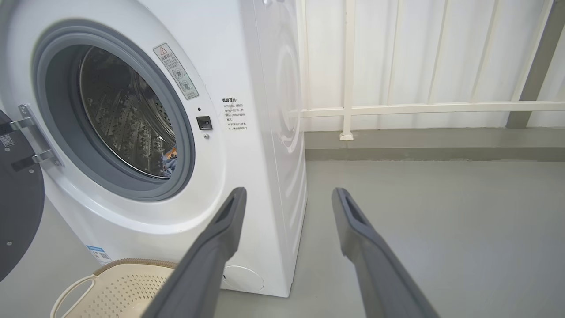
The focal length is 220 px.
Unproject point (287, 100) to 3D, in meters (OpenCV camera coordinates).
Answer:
(0.009, -0.113, 0.437)

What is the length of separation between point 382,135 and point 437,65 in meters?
0.394

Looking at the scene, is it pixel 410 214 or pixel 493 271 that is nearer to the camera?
pixel 493 271

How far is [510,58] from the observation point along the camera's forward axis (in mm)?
896

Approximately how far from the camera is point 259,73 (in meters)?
0.299

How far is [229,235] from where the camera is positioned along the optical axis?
0.081 meters

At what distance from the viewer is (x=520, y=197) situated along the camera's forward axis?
729mm

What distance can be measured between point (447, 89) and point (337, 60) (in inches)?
21.05

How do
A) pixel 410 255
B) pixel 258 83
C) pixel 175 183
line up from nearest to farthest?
pixel 258 83
pixel 175 183
pixel 410 255

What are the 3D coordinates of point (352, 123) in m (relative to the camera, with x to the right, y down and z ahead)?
(0.383, -0.187, 1.199)

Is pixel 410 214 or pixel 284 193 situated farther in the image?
pixel 410 214

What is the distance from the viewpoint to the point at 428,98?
1.036m

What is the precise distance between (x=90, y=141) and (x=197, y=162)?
28.2cm

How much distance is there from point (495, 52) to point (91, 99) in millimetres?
1449

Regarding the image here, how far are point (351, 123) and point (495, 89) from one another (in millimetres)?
659

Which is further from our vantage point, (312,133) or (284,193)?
(312,133)

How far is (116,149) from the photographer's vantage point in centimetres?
50.7

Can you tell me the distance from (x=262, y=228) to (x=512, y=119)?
1.372m

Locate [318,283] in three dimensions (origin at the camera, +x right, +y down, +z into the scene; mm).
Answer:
(87, 314, 539)

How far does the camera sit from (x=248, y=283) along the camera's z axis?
488 mm

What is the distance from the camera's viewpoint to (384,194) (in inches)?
33.03

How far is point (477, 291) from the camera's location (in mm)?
469

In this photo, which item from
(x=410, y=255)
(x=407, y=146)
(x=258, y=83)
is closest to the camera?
(x=258, y=83)
